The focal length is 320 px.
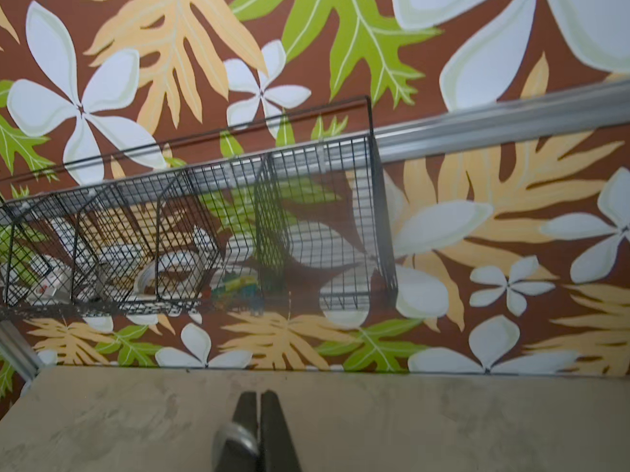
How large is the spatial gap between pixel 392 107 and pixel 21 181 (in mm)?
557

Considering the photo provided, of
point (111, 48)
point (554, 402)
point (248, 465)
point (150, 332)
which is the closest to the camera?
point (248, 465)

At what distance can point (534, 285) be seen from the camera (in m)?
0.494

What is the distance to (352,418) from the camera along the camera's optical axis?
533mm

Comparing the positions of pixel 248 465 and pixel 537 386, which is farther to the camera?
pixel 537 386

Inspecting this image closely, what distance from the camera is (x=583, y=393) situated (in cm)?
53.7

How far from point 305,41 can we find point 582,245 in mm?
401

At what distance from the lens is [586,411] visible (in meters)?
0.518

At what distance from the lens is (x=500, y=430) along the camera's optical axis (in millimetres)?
506

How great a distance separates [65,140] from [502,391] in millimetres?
726

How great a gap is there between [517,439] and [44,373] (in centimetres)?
91.9

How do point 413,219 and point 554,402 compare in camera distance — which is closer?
point 413,219

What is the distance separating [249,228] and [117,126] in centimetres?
22.2

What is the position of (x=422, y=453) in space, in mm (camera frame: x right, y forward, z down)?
(140, 488, 278)

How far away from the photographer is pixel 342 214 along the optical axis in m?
0.448

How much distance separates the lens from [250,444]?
72 millimetres

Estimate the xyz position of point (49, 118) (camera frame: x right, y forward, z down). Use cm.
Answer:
(-36.4, 38.1, -15.1)

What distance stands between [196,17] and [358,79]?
18.3 cm

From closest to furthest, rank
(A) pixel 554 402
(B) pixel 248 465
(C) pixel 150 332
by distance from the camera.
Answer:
(B) pixel 248 465
(A) pixel 554 402
(C) pixel 150 332

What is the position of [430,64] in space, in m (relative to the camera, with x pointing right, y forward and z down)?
(0.111, 0.348, -0.162)

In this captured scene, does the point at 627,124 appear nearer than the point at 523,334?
Yes

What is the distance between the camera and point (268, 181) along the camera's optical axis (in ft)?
1.292

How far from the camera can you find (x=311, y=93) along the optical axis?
0.362 meters
